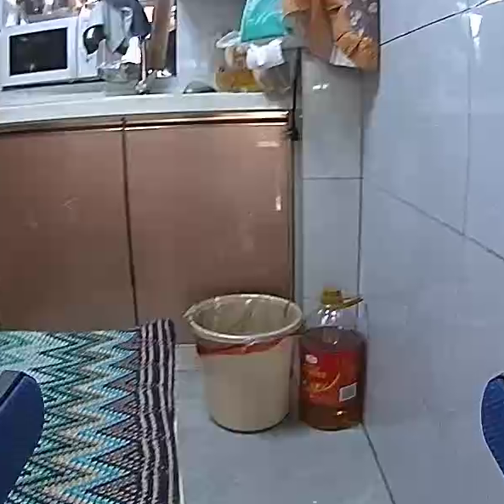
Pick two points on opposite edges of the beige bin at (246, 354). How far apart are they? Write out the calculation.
Actual span ≈ 35.7 cm
Edge pixels: (243, 294), (243, 431)
Apparent span = 431 − 294 = 137 px
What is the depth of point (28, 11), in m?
1.81
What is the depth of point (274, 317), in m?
1.33
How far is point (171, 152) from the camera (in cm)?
138.6
